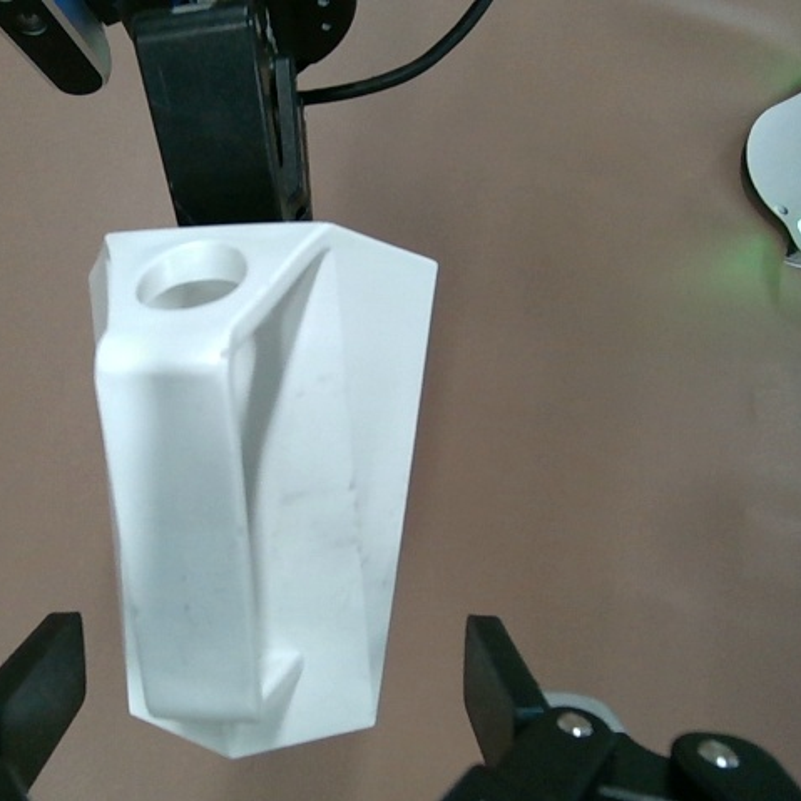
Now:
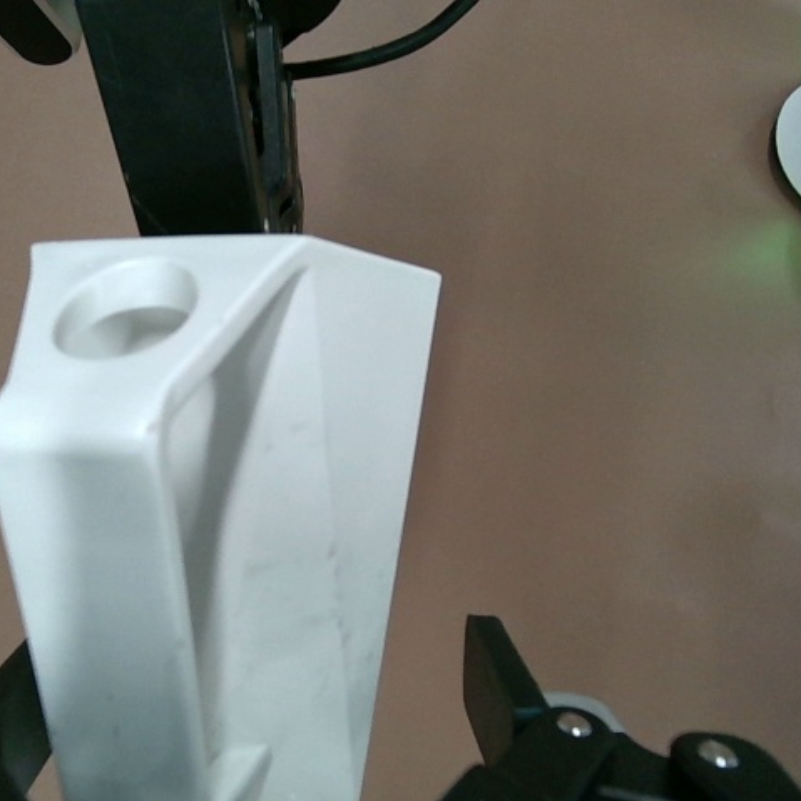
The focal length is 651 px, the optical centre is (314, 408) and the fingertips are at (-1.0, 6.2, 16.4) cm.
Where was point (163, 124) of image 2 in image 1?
[203, 141]
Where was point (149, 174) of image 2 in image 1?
[191, 183]
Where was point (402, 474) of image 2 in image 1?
[408, 436]
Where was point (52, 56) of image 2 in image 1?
[86, 86]
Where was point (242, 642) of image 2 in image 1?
[279, 561]
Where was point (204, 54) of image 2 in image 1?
[239, 81]
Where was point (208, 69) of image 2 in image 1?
[242, 94]
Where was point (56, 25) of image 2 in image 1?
[88, 58]
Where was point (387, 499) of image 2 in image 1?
[396, 448]
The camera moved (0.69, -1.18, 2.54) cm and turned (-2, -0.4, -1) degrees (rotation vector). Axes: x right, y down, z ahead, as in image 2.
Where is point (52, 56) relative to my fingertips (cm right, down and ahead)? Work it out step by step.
In image 1: (86, 86)
Lens distortion: small
With the camera's turn undone = (86, 86) rotated by (2, 0.4, 1) degrees = (93, 54)
Shift in x = 93 - 52 = 41 px
Pixels from centre = 93 - 314 = -221 px
Depth = (focal length · move right - pixels from centre · move ahead) / shift = (651 · 0.69 - (-221) · 2.54) / 41 = (449.19 - (-561.34)) / 41 = 1010.53 / 41 = 24.6 cm
Right of the camera ≈ -10.0 cm
Down from the camera ≈ -13.5 cm
From the fingertips = (right, down, depth) - fingertips = (-10.0, -13.5, 24.6) - (-1.0, 6.2, 16.4) = (-9.0, -19.7, 8.2) cm
Would the fingertips close on that exact spot? no
